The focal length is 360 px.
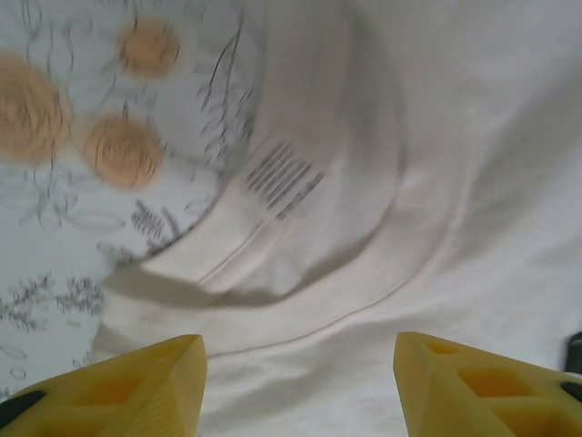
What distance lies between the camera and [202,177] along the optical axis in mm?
139

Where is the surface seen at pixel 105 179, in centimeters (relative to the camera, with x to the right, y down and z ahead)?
(-7.4, -1.5, 13.8)

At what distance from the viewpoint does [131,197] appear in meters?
0.140

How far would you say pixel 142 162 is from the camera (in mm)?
136

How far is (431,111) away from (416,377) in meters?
0.099

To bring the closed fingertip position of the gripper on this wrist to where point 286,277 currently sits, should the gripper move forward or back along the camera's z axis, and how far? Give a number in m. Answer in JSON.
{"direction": "forward", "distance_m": 0.058}

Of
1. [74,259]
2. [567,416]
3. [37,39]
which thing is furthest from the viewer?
[74,259]

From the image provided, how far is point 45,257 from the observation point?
14.6cm

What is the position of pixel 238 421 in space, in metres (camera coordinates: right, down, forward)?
(-0.027, 0.098, 0.170)

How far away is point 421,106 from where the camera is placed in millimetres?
135

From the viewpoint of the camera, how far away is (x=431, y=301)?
159 millimetres

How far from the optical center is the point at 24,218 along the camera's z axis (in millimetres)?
141

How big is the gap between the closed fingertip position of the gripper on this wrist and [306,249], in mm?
59

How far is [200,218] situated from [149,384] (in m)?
0.085

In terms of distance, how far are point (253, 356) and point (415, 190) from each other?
0.335 feet

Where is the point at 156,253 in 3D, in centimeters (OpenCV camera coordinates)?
(-5.7, 1.4, 14.7)

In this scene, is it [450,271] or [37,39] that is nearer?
[37,39]

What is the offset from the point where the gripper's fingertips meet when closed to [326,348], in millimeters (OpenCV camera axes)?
(13, 25, 69)

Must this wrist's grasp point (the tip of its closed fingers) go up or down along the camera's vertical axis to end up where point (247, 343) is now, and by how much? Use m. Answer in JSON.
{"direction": "down", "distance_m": 0.022}

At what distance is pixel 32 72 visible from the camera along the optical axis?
126mm

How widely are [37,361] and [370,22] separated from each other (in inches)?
7.88

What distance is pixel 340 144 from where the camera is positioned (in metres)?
0.138

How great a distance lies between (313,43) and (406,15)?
3.4cm

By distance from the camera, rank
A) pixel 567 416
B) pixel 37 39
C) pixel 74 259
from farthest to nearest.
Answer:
pixel 74 259
pixel 37 39
pixel 567 416

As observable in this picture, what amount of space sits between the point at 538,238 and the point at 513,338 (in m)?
0.050

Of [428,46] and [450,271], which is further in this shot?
[450,271]

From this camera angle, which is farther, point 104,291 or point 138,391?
point 104,291
